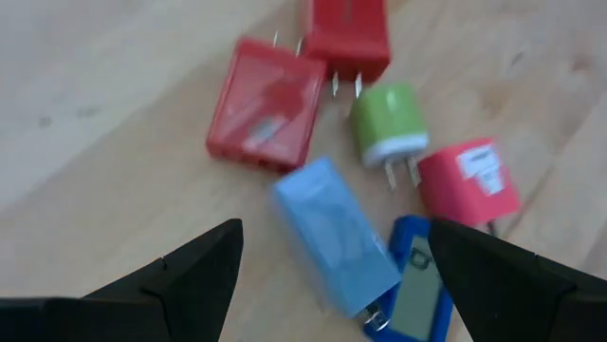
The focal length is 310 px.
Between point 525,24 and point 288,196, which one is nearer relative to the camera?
point 288,196

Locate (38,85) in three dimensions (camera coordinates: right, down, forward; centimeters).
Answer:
(-13.4, -4.4, 15.2)

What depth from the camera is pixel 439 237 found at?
0.10 metres

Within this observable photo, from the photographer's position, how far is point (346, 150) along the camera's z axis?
0.574ft

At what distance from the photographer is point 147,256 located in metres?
0.14

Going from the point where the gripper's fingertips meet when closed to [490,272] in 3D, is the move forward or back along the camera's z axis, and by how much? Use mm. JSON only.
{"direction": "back", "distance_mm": 34}

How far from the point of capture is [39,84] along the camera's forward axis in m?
0.15

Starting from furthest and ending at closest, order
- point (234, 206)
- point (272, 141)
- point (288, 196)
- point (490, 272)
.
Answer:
point (234, 206)
point (272, 141)
point (288, 196)
point (490, 272)

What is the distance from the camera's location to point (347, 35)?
0.16m

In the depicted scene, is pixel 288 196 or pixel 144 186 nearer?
pixel 288 196

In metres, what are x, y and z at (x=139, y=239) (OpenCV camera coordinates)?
(-0.079, 0.031, 0.145)

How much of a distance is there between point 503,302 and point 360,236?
5.1 cm

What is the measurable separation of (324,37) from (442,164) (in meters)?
0.09

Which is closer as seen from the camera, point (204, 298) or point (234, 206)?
point (204, 298)

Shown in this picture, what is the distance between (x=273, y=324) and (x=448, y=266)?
0.09 metres

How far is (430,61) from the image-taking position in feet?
0.66

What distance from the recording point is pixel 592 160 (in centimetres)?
20.7

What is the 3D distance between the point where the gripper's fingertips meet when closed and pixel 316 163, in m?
0.03

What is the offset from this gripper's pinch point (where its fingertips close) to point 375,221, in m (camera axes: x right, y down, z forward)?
(0.028, 0.007, 0.059)

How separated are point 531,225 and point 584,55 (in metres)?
0.14

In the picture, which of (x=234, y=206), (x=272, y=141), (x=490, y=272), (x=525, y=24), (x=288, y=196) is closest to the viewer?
(x=490, y=272)

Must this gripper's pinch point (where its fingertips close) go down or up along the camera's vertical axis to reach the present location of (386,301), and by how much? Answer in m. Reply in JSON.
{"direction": "down", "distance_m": 0.042}

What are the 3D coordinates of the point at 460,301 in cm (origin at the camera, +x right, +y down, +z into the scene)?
(4.5, 3.7, 8.9)

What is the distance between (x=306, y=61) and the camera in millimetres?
150

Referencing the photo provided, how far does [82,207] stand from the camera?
14.3cm

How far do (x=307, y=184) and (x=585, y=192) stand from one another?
0.20 meters

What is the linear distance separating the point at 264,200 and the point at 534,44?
22.6cm
